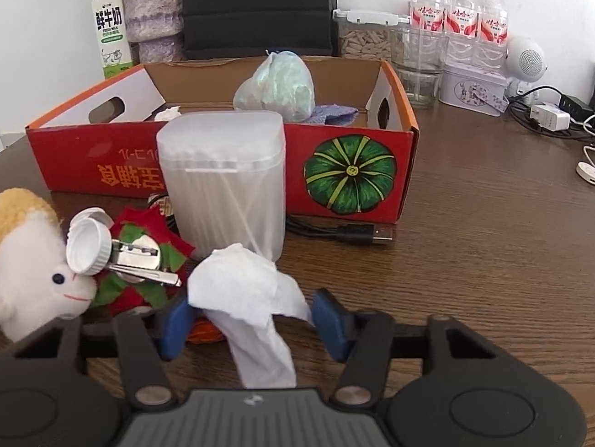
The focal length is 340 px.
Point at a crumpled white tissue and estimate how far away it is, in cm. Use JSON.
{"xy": [241, 288], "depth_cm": 12.4}
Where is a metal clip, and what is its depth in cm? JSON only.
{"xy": [138, 262], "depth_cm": 17.1}
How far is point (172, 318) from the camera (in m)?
0.099
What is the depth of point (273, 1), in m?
0.458
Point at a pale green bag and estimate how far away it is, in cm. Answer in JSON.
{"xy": [277, 88], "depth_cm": 24.6}
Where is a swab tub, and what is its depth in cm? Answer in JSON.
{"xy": [225, 178], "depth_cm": 16.7}
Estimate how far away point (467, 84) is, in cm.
40.8
